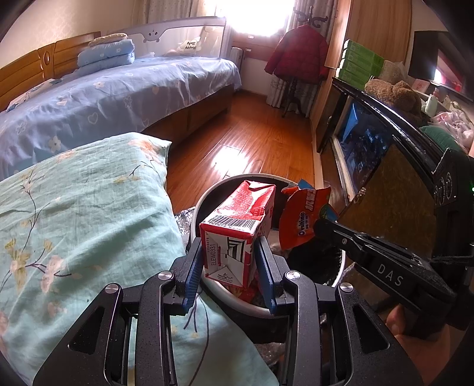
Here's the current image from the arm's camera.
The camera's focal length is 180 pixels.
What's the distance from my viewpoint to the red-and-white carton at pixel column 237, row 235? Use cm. about 10cm
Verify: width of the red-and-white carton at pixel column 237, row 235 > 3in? no
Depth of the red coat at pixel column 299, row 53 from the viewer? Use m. about 1.34m
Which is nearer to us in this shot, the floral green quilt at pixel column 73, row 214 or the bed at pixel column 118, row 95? the floral green quilt
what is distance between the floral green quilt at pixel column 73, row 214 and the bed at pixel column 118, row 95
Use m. about 0.51m
